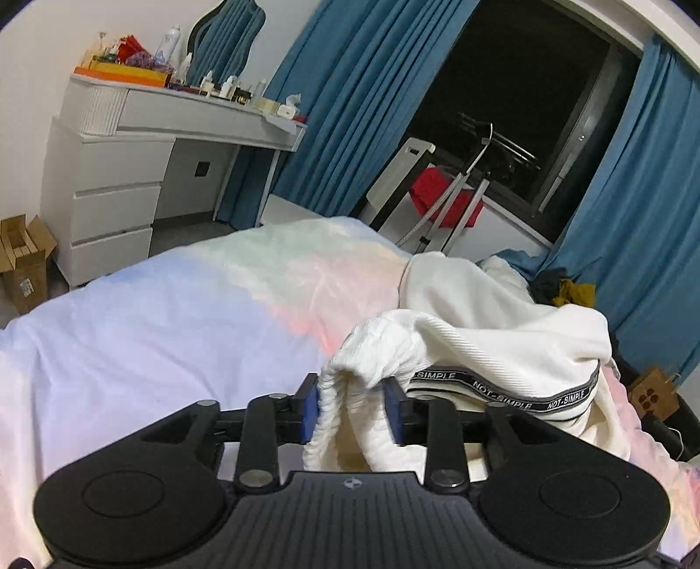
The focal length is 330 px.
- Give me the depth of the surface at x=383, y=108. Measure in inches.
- 63.4 in or so.
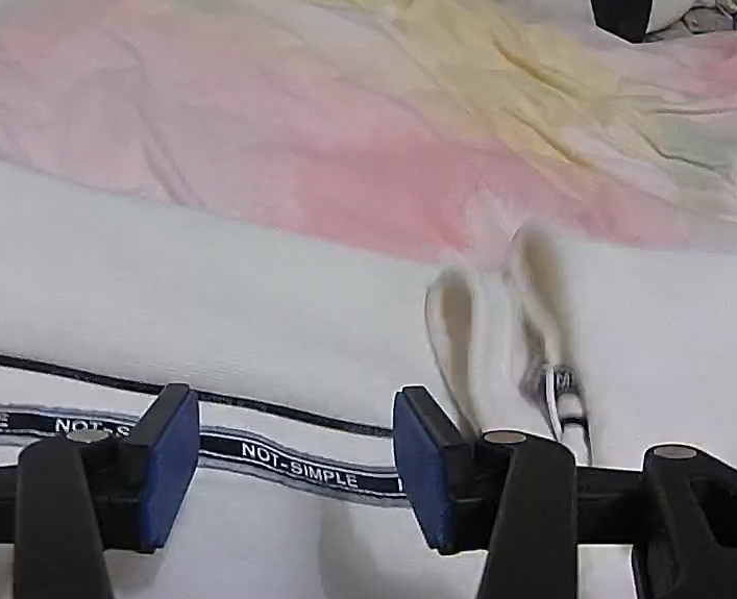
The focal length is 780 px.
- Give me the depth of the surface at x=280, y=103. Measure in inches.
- 17.5 in or so.
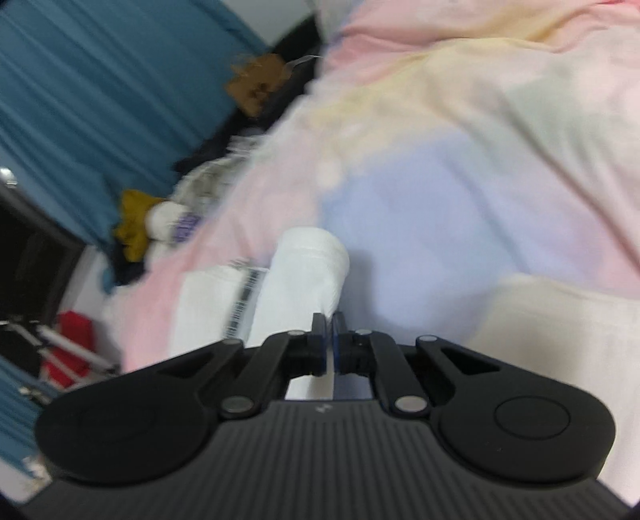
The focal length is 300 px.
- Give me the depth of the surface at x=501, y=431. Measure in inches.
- 1.8 in or so.
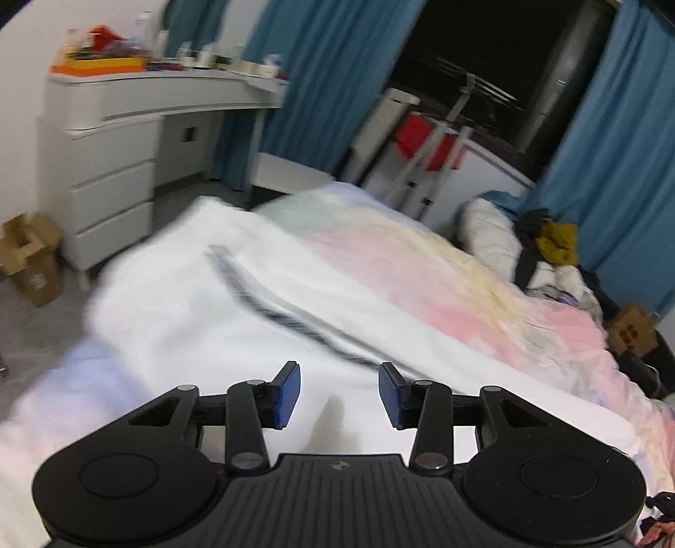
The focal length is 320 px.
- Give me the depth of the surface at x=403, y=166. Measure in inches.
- 67.0 in or so.
